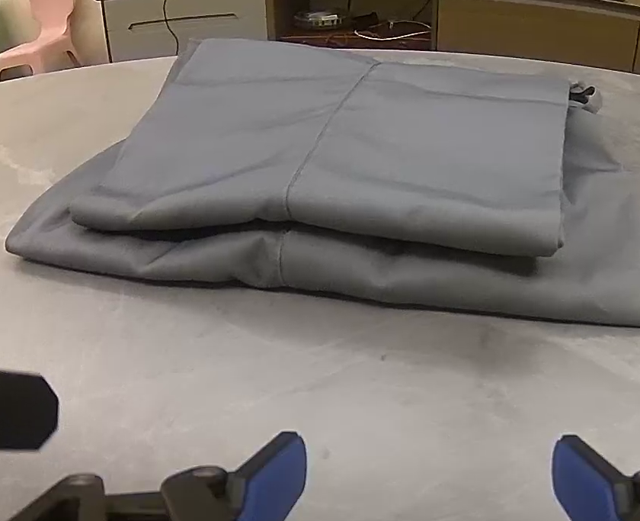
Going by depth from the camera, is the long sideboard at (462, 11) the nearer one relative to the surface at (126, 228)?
no
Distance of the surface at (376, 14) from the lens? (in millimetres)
1764 millimetres.
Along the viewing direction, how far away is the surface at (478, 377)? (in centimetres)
It's roughly 22.6 centimetres from the lens.
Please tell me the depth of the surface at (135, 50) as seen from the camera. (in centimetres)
182.0 centimetres.
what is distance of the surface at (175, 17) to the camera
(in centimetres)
Roughly 171.6 centimetres from the viewpoint.
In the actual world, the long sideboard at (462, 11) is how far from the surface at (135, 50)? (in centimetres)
Around 110.3 centimetres.
